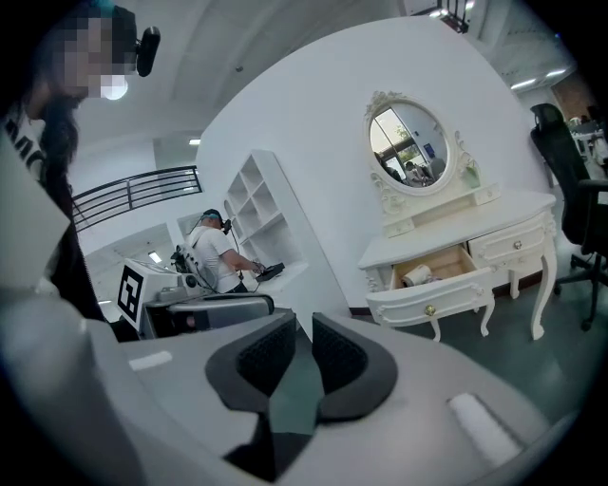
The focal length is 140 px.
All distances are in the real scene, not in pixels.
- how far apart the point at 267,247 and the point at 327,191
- 3.2 ft
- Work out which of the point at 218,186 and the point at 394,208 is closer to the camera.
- the point at 394,208
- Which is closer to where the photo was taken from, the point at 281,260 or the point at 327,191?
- the point at 327,191
